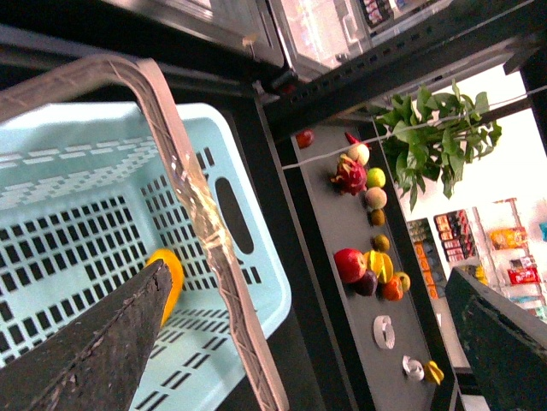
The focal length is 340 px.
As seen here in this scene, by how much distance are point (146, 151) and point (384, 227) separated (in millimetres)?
1180

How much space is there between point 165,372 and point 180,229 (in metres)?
0.201

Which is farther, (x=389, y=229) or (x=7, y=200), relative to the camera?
(x=389, y=229)

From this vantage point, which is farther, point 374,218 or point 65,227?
point 374,218

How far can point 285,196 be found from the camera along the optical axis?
0.745m

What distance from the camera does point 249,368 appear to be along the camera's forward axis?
0.727ft

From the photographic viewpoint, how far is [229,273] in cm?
21.3

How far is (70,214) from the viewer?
1.448 ft

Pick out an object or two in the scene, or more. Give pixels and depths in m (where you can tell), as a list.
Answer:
- handle (192, 196): 0.207 m
- mango (177, 288)
- basket (78, 180): 0.407 m

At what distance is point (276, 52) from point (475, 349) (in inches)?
28.33

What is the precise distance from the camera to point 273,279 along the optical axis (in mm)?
460

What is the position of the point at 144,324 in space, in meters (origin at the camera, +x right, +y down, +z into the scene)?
(-0.032, 0.029, 0.085)

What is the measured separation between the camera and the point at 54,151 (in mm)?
296

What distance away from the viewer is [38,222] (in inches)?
16.12

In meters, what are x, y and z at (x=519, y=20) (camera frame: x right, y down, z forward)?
(0.380, -0.292, 0.524)

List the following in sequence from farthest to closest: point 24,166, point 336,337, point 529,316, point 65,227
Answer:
1. point 336,337
2. point 65,227
3. point 24,166
4. point 529,316

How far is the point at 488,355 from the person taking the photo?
3.23 inches

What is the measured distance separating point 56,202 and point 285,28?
23.40 inches
